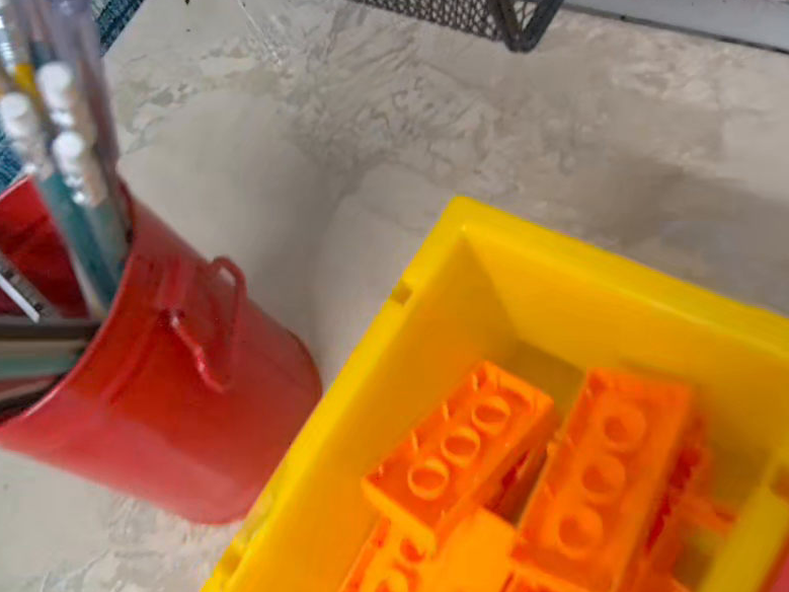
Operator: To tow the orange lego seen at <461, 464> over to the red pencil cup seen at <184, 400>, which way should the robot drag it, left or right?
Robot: left
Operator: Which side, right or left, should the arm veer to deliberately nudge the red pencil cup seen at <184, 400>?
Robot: left
